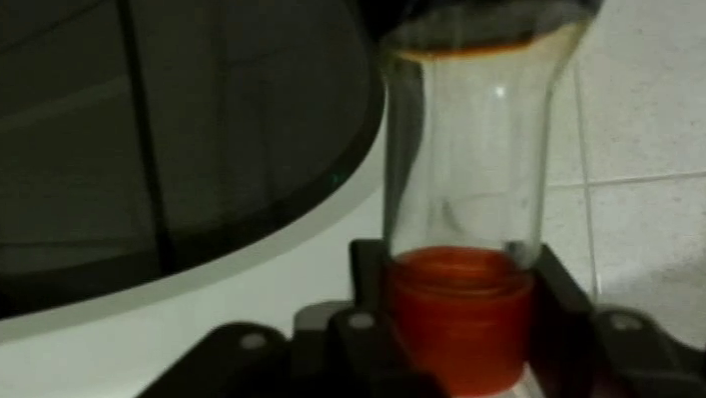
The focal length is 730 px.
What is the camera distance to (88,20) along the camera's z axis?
0.729ft

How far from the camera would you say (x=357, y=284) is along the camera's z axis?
0.147 metres

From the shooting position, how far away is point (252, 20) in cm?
27.7

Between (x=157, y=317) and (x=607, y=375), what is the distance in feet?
0.453

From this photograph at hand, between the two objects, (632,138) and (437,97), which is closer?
(437,97)

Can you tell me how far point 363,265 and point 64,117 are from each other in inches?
4.42

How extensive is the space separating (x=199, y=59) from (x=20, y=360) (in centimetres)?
12.3

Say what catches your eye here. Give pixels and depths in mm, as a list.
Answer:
- microwave (68, 65): 215 mm
- bottle (477, 116): 135 mm

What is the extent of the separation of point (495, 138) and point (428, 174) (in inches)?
0.56

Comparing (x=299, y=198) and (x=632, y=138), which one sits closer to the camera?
(x=299, y=198)

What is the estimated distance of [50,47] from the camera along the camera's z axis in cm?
21.2

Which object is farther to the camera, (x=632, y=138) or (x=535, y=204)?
(x=632, y=138)

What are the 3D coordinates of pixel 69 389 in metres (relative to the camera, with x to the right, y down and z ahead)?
(-0.073, 0.049, 0.185)

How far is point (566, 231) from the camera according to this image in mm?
364

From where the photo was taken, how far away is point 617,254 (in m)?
0.355

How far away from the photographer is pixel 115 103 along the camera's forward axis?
227 millimetres

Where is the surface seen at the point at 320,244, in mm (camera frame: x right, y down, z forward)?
(-13, 18, 281)

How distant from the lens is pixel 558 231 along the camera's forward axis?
0.366 m
